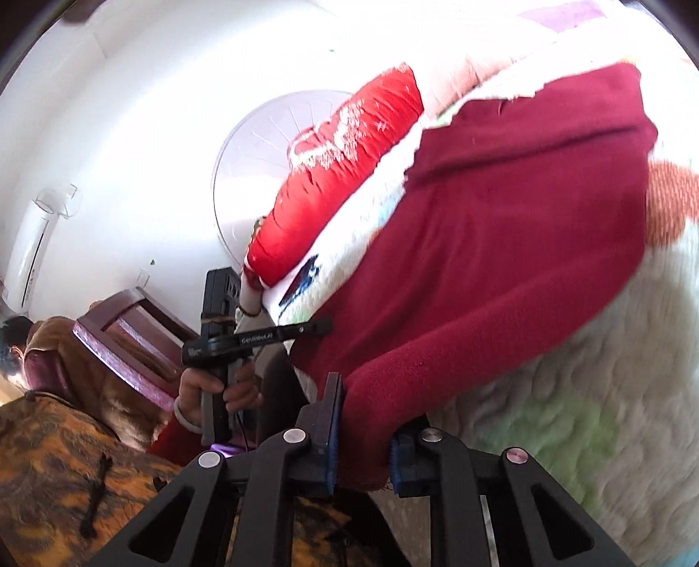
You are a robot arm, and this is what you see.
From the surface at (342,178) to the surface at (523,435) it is 73.1 centimetres.
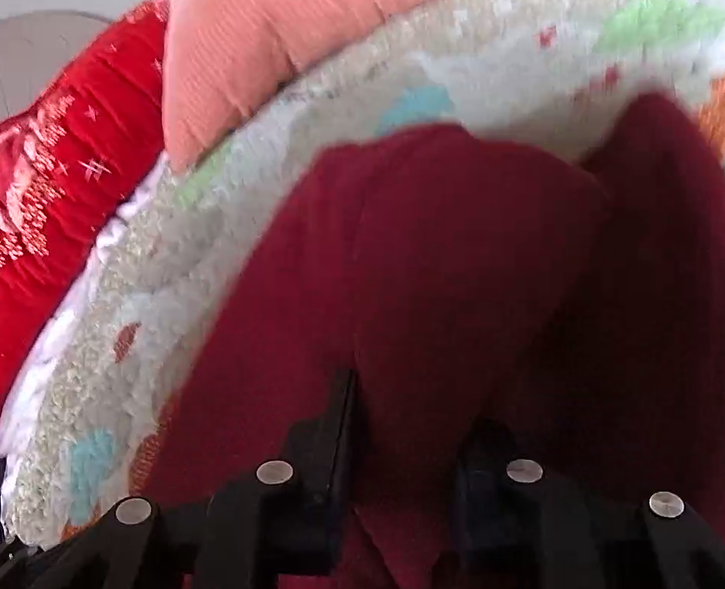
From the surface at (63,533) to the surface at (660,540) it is 40.3 centimetres.
